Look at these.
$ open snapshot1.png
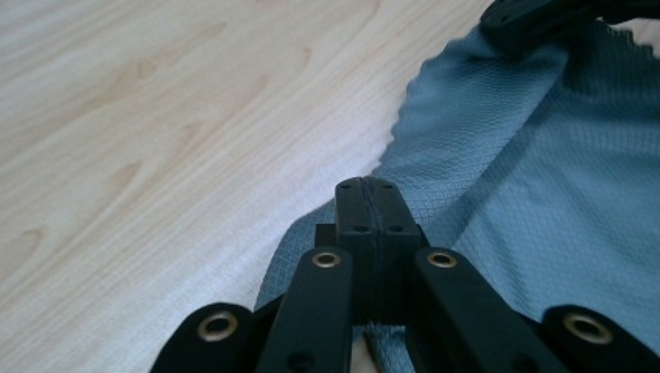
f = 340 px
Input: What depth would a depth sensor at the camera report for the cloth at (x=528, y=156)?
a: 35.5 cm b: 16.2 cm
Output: b
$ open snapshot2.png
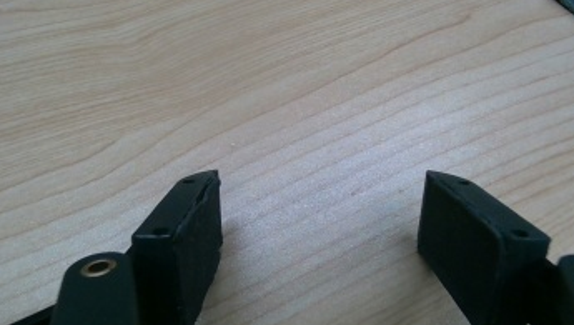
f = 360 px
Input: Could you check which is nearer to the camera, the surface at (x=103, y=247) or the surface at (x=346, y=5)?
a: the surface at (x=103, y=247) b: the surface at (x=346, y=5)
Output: a
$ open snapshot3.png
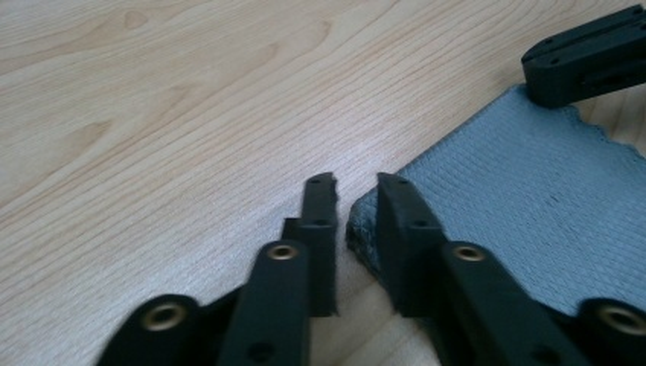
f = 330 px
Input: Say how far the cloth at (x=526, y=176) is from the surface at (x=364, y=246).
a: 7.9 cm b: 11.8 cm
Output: a
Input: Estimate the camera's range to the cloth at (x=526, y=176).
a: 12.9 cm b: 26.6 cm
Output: a
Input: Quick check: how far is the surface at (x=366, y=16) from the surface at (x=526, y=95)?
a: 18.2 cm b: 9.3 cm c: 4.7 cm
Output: b
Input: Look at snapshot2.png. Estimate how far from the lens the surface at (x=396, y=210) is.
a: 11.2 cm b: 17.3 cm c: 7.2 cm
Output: a
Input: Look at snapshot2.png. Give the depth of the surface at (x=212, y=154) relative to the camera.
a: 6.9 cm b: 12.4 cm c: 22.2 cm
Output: b
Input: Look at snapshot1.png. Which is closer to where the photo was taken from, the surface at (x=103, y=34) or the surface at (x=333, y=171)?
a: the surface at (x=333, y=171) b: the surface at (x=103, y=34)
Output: a
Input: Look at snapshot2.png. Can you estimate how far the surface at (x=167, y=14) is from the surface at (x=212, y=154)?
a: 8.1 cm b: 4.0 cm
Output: a
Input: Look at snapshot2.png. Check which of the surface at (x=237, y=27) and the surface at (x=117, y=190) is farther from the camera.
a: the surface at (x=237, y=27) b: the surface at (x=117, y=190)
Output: a
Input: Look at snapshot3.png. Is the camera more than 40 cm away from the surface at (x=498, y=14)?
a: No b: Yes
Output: a
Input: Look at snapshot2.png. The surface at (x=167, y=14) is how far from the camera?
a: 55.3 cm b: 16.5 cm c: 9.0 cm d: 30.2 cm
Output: b
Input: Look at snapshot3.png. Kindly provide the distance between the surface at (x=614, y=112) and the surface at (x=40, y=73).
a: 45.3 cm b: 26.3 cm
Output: b
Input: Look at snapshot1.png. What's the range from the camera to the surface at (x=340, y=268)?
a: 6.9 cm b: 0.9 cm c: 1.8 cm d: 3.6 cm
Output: a
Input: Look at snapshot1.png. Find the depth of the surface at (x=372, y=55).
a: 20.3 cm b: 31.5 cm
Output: a
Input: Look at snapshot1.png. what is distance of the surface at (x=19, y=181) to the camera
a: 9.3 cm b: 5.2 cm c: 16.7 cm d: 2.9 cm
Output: c
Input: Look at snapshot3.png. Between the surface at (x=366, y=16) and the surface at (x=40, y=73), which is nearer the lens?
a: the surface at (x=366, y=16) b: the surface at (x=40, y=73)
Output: b
